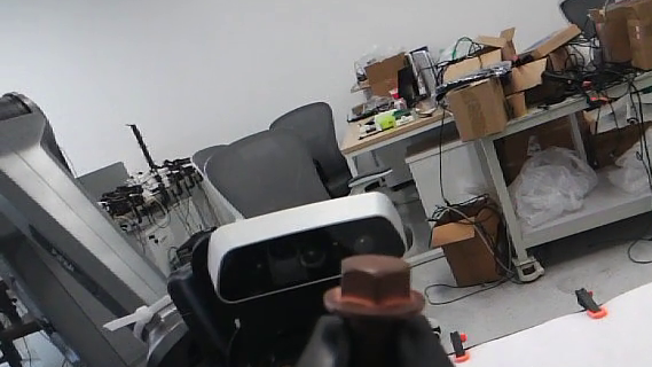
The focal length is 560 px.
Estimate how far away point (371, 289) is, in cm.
10.4
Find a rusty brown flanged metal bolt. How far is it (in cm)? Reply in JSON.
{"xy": [375, 298], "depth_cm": 10.5}
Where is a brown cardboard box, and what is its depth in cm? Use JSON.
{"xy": [477, 106], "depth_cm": 206.7}
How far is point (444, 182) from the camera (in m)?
2.743
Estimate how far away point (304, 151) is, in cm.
253.6
